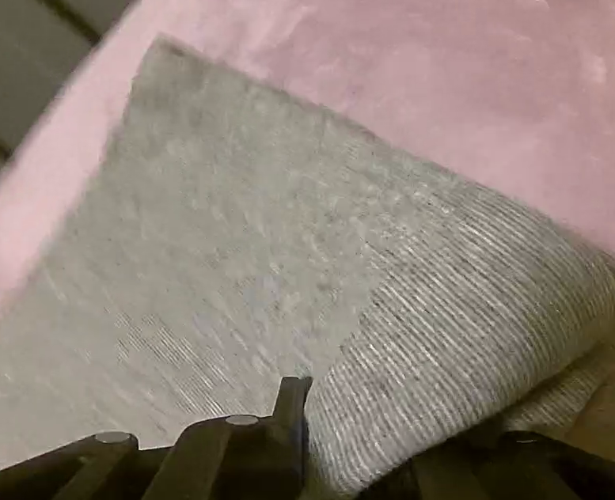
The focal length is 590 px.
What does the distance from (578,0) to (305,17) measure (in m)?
0.131

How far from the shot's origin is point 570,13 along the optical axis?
0.176 meters

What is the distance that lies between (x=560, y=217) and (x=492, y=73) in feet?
0.209

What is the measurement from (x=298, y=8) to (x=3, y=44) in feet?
3.170

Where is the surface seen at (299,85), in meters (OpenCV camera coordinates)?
(-0.003, -0.068, 0.239)

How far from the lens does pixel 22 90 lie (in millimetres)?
1039

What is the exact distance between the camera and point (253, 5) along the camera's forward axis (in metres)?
0.299

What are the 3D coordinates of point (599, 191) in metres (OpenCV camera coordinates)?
(0.077, -0.016, 0.142)

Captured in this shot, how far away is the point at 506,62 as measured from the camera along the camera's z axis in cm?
18.2

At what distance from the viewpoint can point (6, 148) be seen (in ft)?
3.470

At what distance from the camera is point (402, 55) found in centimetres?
21.2

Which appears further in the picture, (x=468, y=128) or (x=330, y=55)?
(x=330, y=55)

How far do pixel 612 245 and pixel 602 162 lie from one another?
27 mm

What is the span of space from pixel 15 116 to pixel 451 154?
1095 millimetres

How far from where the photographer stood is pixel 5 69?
1.003 m

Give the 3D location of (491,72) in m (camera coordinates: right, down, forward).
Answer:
(0.061, -0.060, 0.184)

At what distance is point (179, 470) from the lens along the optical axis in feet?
0.257

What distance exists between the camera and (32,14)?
99.8 centimetres

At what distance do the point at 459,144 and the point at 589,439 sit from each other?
3.87 inches
